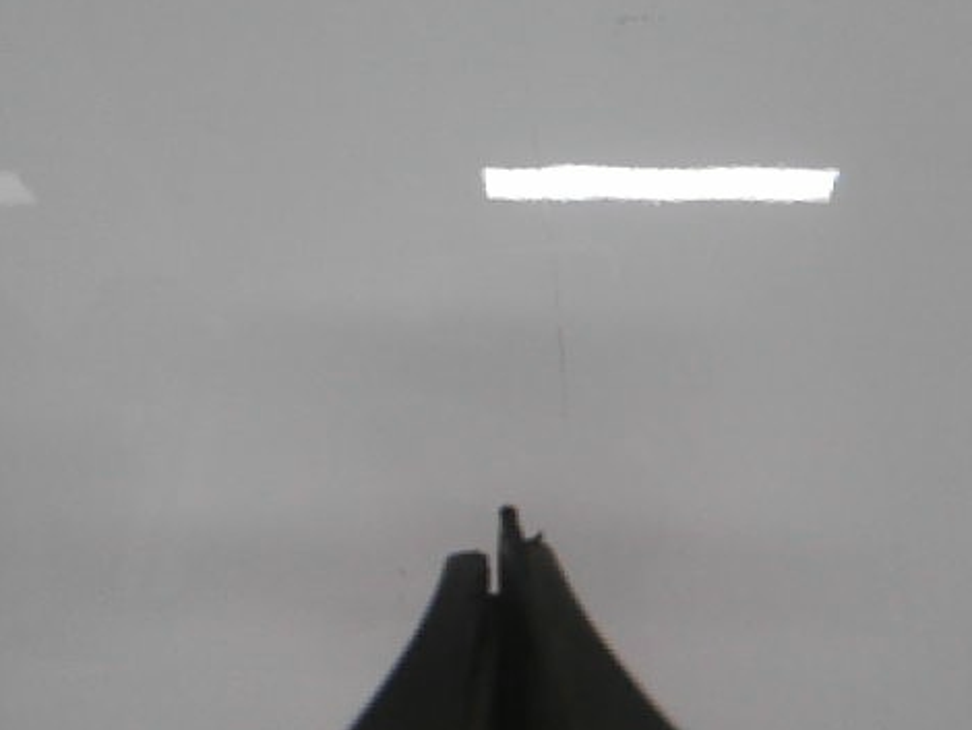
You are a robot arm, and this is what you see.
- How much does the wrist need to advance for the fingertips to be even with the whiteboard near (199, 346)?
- 7.7 in.
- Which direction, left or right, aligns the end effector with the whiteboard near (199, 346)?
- Left.
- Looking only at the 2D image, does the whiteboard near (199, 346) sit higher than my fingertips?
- Yes.
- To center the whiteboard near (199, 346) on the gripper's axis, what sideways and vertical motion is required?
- Left: 3.6 in, then down: 1.5 in.
